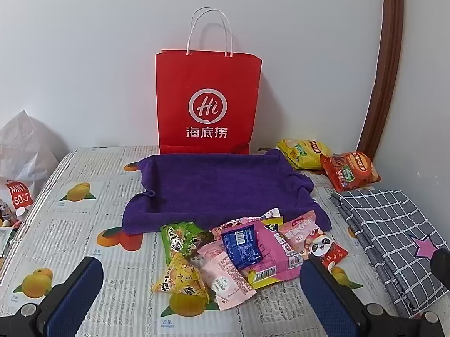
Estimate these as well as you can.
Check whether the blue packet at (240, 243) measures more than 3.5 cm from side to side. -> Yes
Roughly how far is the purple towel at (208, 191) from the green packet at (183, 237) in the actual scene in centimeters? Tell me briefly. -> Looks like 16.8 cm.
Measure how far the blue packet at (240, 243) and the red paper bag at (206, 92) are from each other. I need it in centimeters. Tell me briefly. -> Approximately 32.3 cm.
